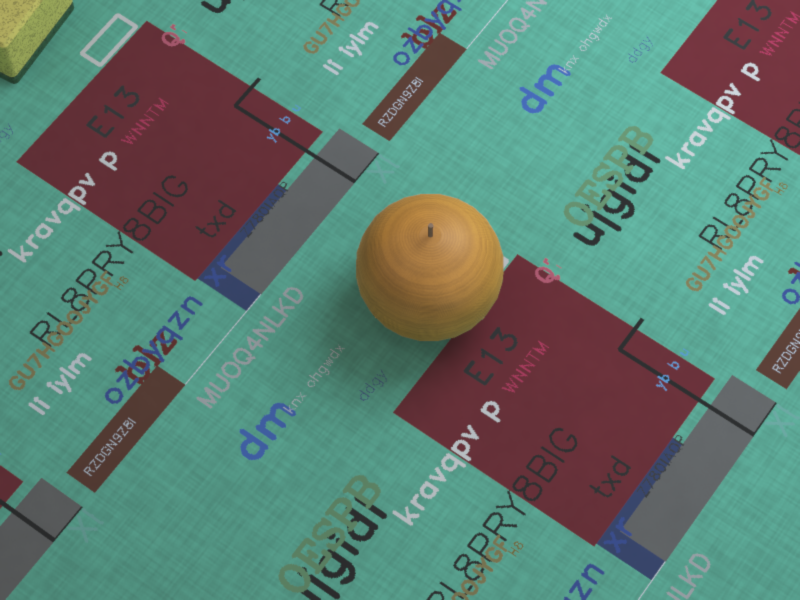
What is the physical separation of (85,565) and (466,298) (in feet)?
0.743

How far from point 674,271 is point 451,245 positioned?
0.137 m

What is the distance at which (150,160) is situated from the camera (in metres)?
1.140

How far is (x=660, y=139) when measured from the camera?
1146 millimetres

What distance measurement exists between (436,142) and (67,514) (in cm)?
28.0

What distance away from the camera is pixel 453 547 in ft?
3.424

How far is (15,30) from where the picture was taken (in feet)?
3.711

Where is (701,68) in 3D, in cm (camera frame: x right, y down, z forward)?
(16.4, -12.6, 116.5)

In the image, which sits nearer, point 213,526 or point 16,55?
point 213,526

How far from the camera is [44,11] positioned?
45.24 inches

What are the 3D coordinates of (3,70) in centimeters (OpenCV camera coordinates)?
(-21.3, -12.4, 115.1)

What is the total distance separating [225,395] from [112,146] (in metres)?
0.159

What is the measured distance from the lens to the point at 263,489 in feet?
3.468

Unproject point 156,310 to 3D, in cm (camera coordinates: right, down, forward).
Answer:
(-12.5, 0.5, 110.1)

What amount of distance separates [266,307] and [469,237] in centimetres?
12.1

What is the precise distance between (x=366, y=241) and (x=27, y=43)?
0.231 meters

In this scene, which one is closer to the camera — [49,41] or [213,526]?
[213,526]

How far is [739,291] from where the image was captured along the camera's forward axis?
3.627 ft

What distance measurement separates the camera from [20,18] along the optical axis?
3.719ft

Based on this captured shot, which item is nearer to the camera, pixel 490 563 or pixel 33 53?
pixel 490 563

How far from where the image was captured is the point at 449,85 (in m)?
1.161
